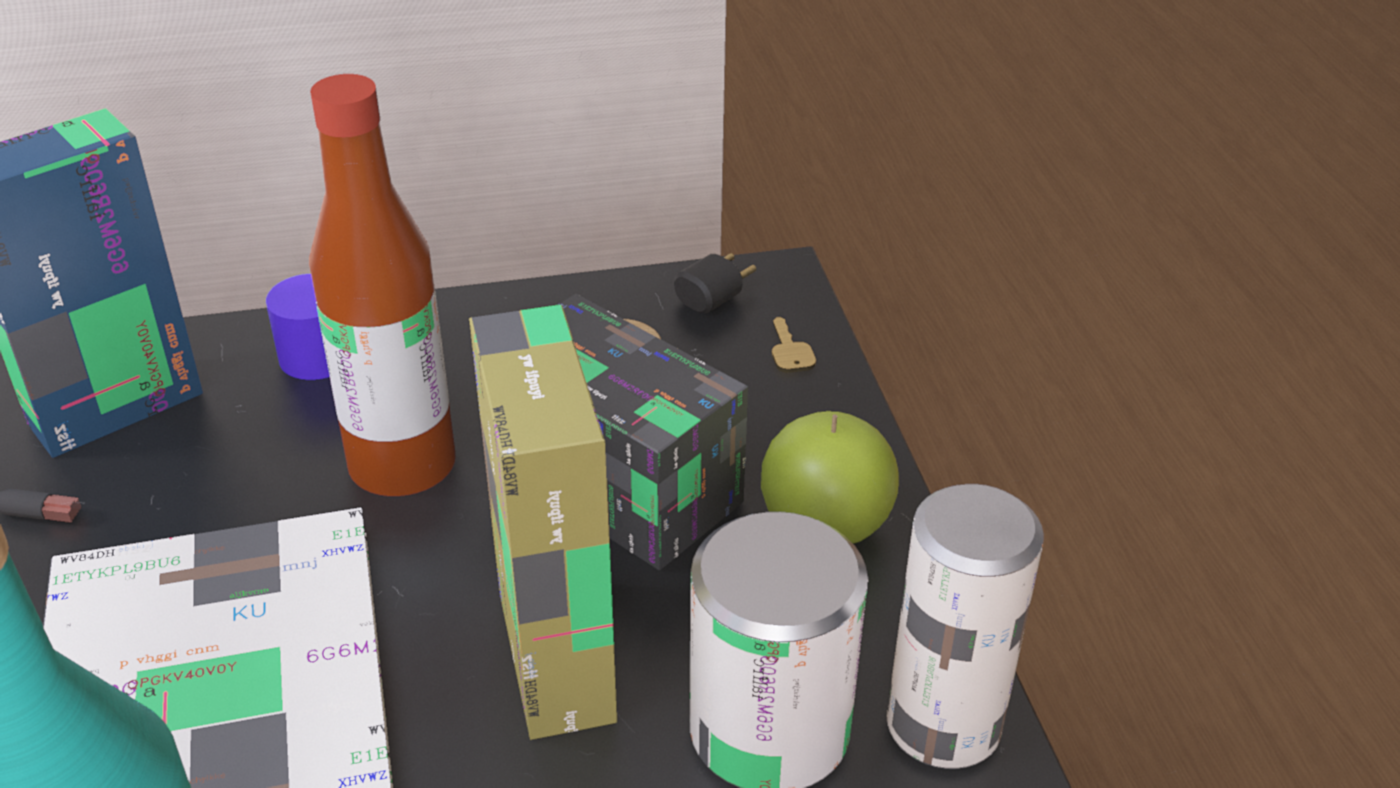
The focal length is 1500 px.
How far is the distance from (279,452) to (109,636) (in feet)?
0.528

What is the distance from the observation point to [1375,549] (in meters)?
1.957

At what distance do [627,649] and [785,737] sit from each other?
121mm

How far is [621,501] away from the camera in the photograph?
2.520ft

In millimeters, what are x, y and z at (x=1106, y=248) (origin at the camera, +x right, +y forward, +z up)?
(677, 2495, 242)

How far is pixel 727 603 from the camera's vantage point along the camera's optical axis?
612 millimetres

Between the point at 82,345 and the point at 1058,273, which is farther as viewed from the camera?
the point at 1058,273

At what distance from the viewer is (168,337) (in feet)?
2.785

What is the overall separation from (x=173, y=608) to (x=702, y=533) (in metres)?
0.267

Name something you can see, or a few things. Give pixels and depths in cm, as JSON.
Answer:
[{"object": "key", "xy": [791, 351], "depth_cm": 91.5}, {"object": "can", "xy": [962, 623], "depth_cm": 61.7}]

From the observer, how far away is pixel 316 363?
0.889 m

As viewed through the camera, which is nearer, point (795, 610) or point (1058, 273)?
point (795, 610)

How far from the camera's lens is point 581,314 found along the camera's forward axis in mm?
810

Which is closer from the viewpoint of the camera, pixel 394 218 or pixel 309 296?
pixel 394 218

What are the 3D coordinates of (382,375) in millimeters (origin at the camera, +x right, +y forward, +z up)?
(-162, 765, 9)

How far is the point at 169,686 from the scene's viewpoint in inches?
27.22

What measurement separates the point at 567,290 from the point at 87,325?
11.55 inches

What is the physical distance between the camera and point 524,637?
2.127 ft
